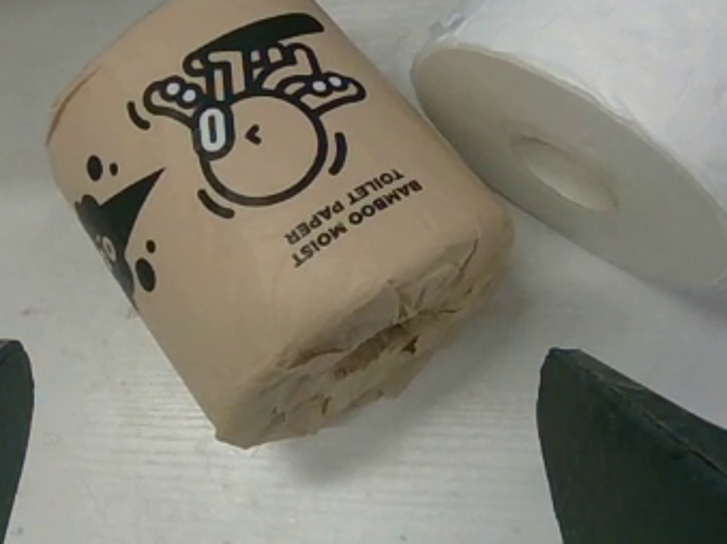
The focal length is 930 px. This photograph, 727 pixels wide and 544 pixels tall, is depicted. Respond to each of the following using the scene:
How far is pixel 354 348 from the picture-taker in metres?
0.260

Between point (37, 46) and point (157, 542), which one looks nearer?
point (157, 542)

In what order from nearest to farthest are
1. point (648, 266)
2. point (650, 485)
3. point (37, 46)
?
point (650, 485), point (648, 266), point (37, 46)

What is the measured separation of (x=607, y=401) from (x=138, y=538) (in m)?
0.246

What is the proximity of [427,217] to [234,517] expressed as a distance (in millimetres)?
140

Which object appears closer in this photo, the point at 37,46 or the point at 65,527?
the point at 65,527

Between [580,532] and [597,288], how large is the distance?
206 millimetres

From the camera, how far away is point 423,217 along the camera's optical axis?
0.246m

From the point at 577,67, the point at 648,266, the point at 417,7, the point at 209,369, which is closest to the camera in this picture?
the point at 577,67

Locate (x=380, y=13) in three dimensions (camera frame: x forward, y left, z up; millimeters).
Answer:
(370, -7, 103)

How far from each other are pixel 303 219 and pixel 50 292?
0.521 ft

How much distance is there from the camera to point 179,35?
0.263m

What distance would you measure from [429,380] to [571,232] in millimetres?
70

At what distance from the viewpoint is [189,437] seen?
1.093 feet

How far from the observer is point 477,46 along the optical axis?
247mm

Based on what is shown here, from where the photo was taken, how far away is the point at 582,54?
0.762 ft

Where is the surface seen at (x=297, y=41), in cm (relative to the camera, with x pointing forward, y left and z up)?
(26.8, 1.9, 6.7)

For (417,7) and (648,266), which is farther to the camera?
(417,7)

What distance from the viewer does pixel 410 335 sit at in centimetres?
29.3

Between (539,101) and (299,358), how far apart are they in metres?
0.093

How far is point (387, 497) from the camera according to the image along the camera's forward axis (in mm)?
317

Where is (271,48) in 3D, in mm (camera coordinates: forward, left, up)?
(264, 26, 64)

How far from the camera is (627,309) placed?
1.058ft
